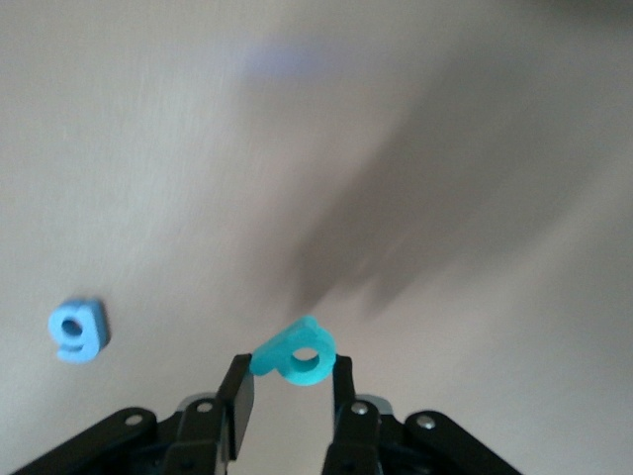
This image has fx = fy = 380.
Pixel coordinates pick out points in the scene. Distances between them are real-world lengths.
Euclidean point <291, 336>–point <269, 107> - 9.9 centimetres
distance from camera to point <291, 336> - 14.1 centimetres
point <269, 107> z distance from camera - 17.0 centimetres
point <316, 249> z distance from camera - 19.3 centimetres
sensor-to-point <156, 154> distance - 17.4 centimetres
